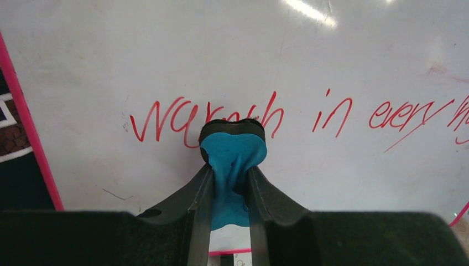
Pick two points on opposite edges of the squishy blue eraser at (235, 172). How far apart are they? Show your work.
Real span ≈ 6.5 cm
Edges: (229, 121), (243, 226)
Span in pixels = √((243 - 229)² + (226 - 121)²) = 106 px
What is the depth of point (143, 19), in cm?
14.8
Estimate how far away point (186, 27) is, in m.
0.156
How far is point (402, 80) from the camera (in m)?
0.214
